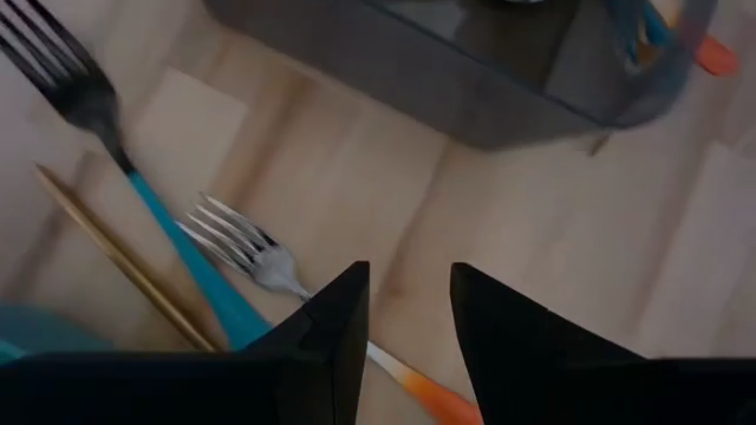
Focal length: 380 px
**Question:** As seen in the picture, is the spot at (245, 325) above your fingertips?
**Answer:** No.

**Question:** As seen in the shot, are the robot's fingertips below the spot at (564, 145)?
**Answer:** Yes.

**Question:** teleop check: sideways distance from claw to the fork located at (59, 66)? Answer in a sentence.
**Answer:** I need to move sideways to line up with the fork located at (59, 66), and the move is 152 mm to the left.

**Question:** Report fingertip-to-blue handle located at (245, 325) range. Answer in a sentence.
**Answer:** Measured at the fingertips, my distance to the blue handle located at (245, 325) is 102 mm.

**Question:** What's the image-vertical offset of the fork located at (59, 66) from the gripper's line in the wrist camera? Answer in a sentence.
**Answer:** Aligning the fingers with the fork located at (59, 66), as seen in the wrist camera, takes a vertical move of 61 mm up.

